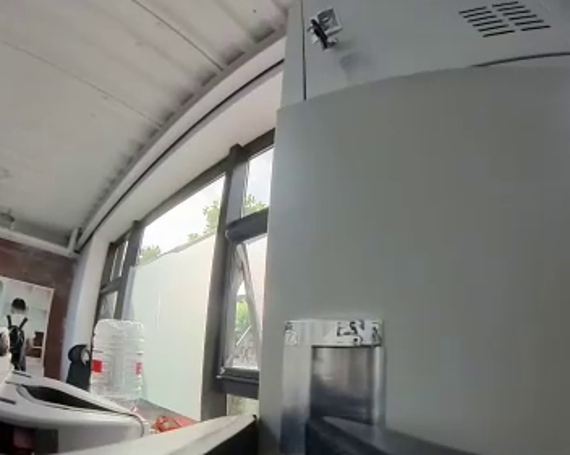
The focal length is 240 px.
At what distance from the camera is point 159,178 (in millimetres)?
2034

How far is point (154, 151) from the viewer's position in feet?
6.202

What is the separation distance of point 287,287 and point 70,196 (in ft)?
11.748

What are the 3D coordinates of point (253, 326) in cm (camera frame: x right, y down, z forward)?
(-17.1, 51.9, 121.4)

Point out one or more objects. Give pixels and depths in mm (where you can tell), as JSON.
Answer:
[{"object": "door", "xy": [496, 324]}, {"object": "small metal plate", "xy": [334, 357], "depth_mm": 94}]

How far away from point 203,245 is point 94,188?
6.324ft

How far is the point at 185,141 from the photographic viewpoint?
5.650 feet

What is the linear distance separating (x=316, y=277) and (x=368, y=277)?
0.024 metres

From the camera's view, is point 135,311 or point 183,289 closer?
point 183,289

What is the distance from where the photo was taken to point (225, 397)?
3.266 feet

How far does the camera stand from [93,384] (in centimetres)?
78.2

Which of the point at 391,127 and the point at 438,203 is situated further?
the point at 391,127

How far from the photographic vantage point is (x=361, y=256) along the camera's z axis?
11.2 centimetres

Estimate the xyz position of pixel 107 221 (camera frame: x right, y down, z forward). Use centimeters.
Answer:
(-208.7, -17.0, 258.5)

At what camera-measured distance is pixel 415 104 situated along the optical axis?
0.144 metres

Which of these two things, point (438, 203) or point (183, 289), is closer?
point (438, 203)

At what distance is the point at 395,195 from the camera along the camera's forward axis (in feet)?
0.395

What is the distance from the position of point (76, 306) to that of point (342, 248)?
12.286ft
